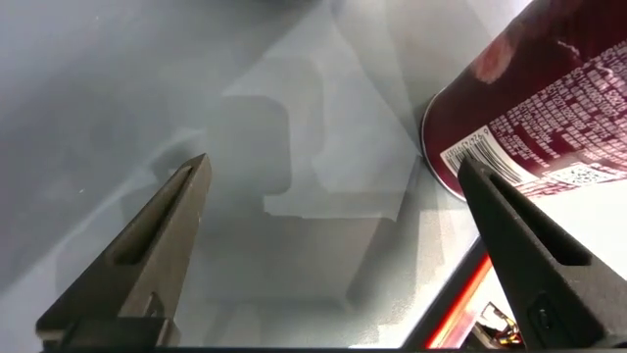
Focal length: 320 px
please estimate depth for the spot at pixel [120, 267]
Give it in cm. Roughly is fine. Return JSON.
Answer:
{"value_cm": 7}
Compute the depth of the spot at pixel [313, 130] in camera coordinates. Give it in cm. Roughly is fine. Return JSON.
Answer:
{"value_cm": 16}
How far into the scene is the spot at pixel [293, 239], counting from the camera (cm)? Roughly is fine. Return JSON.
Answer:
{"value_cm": 14}
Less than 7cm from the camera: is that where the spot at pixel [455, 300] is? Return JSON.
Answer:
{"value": false}
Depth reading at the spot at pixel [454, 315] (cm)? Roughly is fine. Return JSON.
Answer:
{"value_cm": 14}
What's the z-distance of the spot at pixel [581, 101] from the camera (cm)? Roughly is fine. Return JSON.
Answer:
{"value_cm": 8}
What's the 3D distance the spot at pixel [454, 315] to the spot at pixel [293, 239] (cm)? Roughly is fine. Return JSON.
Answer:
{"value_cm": 8}
